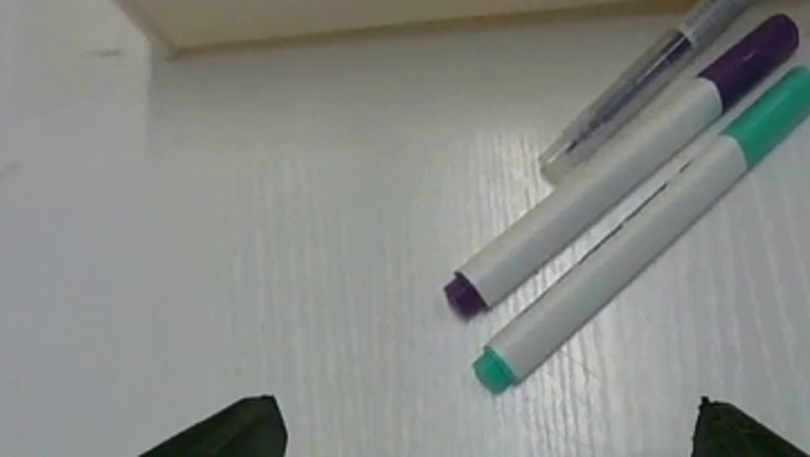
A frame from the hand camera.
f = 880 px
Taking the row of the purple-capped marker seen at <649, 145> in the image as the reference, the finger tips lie below it.
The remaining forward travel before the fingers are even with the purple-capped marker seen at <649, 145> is 11 cm.
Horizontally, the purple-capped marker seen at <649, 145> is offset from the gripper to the right.
